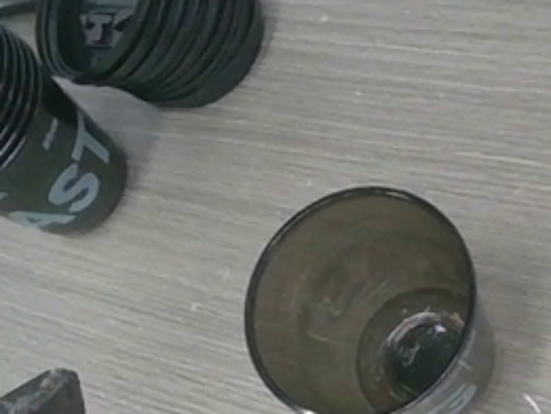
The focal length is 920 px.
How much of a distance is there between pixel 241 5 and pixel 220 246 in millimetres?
126

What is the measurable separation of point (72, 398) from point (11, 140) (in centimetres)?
30.1

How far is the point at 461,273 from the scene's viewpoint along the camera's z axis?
13.63 inches

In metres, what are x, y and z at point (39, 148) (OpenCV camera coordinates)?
(-0.111, -0.026, 0.445)

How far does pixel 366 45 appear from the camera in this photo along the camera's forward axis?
0.48 meters

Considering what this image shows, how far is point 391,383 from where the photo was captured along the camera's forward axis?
0.40m

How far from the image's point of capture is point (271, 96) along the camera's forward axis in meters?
0.50

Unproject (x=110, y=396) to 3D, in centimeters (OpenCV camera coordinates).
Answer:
(-8.4, 9.8, 47.1)

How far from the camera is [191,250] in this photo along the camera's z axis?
1.584 ft

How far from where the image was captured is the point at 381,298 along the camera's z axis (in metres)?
0.39

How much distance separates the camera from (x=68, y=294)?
50.8cm

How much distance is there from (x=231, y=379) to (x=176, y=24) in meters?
0.17

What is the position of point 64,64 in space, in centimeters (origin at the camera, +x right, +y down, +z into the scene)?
(-10.6, -7.1, 48.2)

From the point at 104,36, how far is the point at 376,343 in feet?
0.69

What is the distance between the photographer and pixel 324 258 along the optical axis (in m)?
0.36

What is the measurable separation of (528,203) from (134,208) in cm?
21.7

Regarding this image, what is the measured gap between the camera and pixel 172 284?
1.574 ft

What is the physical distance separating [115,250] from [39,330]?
0.06 meters
